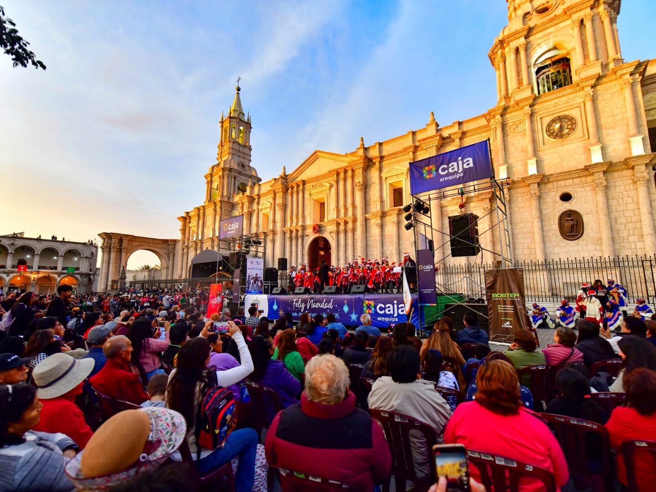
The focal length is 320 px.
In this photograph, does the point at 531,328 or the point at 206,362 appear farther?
the point at 531,328

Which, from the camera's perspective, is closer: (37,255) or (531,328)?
(531,328)

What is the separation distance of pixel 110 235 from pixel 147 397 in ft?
127

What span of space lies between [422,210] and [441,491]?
40.9 feet

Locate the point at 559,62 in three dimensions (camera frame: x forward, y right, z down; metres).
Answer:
(17.67, 12.70, -10.11)

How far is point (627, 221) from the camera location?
1353 cm

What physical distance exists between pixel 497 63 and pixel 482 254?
11.5m

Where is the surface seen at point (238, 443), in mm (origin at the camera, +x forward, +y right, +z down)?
(2490, -694, 1528)

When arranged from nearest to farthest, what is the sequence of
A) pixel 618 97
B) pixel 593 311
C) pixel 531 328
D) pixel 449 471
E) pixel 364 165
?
pixel 449 471, pixel 531 328, pixel 593 311, pixel 618 97, pixel 364 165

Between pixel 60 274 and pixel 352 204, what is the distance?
44579mm

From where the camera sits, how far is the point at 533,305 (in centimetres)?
1191

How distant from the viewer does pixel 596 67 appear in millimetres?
14870

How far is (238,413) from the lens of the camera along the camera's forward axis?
11.1 ft

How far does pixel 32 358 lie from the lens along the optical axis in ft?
11.6

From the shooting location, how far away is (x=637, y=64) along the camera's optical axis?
1407 centimetres

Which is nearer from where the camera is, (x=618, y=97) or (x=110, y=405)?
(x=110, y=405)

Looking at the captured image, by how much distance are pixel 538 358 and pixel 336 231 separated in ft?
61.5

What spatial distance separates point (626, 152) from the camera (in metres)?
13.9

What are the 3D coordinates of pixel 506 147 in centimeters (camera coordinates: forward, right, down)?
(1691, 937, -519)

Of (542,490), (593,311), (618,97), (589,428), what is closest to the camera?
(542,490)

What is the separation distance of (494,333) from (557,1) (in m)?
18.5

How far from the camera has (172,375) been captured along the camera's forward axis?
242 cm

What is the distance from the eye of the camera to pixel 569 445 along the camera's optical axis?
2381 millimetres
